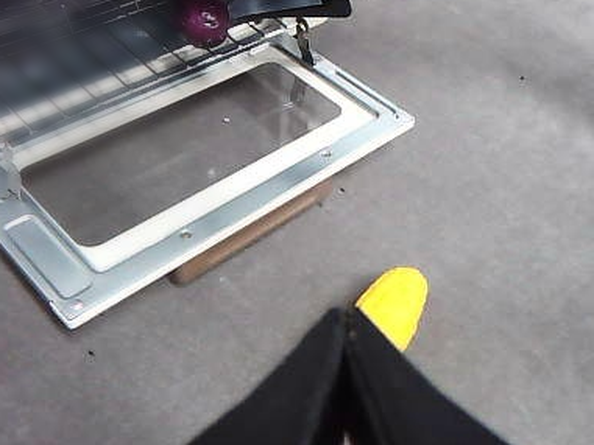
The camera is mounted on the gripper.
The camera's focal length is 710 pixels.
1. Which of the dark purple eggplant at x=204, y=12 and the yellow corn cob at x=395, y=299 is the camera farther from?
dark purple eggplant
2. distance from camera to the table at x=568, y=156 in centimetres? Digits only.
59.4
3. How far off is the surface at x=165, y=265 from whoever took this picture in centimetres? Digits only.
41.8
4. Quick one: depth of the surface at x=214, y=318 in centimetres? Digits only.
45.7
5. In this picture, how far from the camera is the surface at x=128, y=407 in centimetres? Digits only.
41.4
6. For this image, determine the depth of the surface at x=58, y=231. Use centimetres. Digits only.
43.0
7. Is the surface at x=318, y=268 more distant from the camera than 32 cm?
Yep
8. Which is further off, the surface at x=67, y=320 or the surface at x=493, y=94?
surface at x=493, y=94
